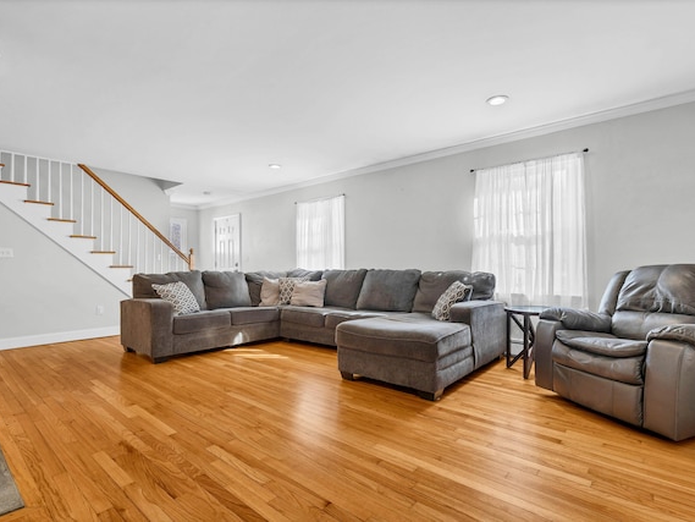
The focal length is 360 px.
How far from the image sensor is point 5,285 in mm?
4611

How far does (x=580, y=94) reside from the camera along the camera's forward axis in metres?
3.10

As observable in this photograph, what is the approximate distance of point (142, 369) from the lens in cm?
352

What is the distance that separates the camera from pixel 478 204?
168 inches

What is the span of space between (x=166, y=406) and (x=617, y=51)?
401cm

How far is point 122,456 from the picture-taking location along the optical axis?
6.17 feet

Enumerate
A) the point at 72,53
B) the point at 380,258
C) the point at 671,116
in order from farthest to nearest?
the point at 380,258 → the point at 671,116 → the point at 72,53

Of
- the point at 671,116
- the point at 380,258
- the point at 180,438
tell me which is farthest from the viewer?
the point at 380,258

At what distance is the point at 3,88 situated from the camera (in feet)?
10.1

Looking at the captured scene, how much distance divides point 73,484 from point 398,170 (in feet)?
15.0

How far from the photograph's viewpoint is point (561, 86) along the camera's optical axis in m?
2.96

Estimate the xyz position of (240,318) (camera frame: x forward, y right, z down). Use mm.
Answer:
(4435, -1303, 699)

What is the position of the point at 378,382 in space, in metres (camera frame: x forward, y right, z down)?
(3.07, 0.26, 1.03)

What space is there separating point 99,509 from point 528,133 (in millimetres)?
4541

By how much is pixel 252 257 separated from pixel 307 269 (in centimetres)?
177

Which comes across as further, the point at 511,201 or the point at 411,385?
the point at 511,201

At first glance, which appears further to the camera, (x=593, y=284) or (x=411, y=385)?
(x=593, y=284)

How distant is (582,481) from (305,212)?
17.6ft

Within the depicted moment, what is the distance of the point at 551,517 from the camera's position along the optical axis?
1368mm

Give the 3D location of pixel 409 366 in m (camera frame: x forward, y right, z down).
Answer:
(2.69, 0.47, 0.79)

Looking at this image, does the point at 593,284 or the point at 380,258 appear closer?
the point at 593,284

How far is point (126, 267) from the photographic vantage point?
5.57 meters

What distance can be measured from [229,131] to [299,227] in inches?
99.6
